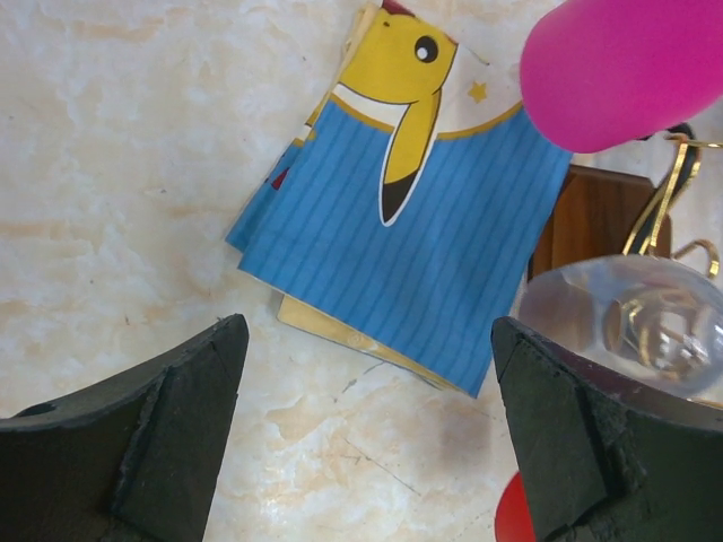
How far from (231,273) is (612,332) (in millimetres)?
239

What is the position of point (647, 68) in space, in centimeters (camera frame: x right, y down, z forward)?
(11.9, -8.6, 18.5)

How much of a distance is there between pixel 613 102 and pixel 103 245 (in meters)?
0.314

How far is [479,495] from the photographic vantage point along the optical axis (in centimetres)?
34.6

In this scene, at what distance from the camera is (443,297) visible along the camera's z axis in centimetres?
32.5

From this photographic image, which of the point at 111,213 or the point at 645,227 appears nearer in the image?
the point at 111,213

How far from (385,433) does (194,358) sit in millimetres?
252

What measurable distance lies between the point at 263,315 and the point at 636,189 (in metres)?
0.329

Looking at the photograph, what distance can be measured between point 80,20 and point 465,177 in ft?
0.960

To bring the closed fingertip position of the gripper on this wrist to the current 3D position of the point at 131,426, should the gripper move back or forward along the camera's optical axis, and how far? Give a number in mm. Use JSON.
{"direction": "back", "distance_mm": 70}

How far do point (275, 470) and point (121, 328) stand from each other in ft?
0.476

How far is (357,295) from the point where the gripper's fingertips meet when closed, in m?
0.157

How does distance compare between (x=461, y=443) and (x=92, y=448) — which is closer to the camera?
(x=92, y=448)

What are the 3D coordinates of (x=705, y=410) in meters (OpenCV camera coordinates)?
(0.057, 0.023, 0.074)

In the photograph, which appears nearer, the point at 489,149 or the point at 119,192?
the point at 119,192

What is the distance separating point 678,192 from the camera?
0.309 meters

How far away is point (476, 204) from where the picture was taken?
1.112ft

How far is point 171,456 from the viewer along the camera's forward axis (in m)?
0.094

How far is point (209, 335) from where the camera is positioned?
124mm

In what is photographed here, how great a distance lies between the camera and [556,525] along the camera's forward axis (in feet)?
0.323

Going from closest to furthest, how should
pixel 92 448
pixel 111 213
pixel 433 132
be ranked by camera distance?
1. pixel 92 448
2. pixel 111 213
3. pixel 433 132

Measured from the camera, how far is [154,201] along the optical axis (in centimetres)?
30.4

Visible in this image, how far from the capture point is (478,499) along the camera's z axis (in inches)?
13.61

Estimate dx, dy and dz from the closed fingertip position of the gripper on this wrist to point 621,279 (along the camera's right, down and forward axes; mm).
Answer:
(113, -16, 47)

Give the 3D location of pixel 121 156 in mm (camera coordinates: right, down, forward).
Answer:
(-169, -79, 300)

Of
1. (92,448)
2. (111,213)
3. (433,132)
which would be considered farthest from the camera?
(433,132)

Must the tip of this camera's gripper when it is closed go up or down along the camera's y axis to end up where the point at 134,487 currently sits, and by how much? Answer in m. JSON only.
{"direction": "down", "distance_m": 0.020}
